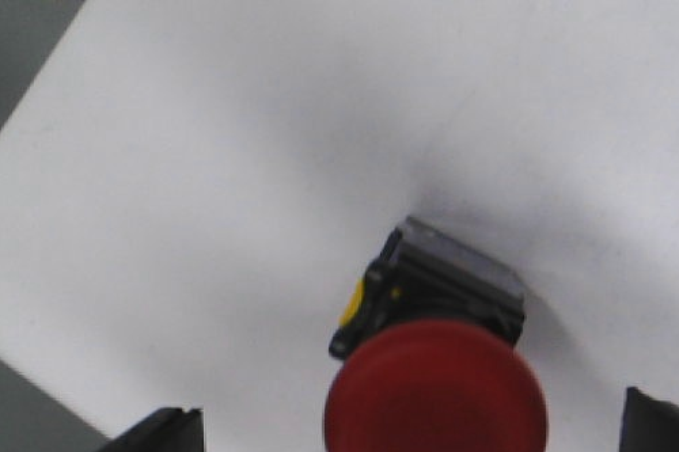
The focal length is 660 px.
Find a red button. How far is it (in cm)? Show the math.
Location: (435, 424)
Edge pixels: (325, 424), (546, 424)
Apparent size = 546 − 325 = 221 px
Actual size ≈ 3.8 cm
Depth = focal length × actual size / apparent size = 660 × 3.8 / 221 = 11.3 cm
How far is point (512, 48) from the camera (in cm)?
16.3
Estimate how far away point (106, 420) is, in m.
0.199
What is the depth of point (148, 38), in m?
0.164
